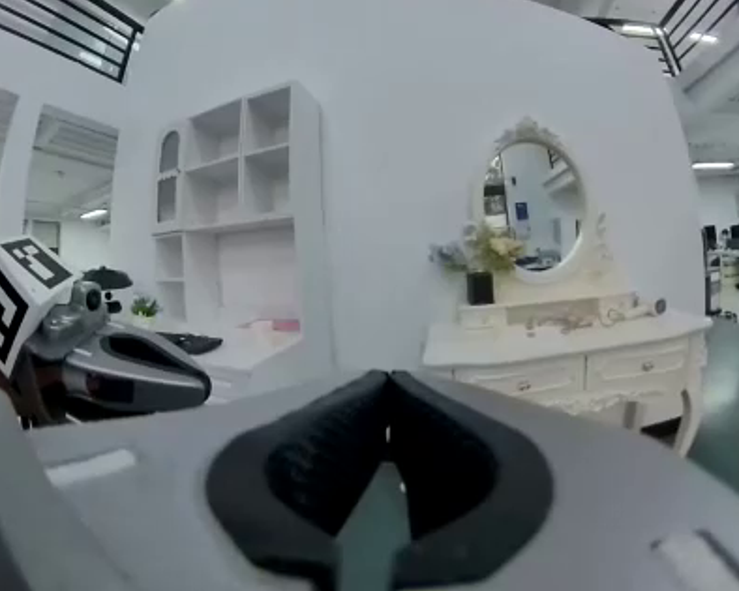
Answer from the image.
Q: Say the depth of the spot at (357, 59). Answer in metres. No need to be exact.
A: about 1.17 metres
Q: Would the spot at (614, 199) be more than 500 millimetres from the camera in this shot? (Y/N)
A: Y
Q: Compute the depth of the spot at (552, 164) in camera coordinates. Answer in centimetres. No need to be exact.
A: about 103 centimetres
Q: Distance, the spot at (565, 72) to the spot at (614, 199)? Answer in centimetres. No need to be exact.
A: about 67 centimetres
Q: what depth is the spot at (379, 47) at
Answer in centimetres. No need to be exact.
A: about 113 centimetres
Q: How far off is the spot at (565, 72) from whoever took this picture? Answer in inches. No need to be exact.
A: about 35 inches
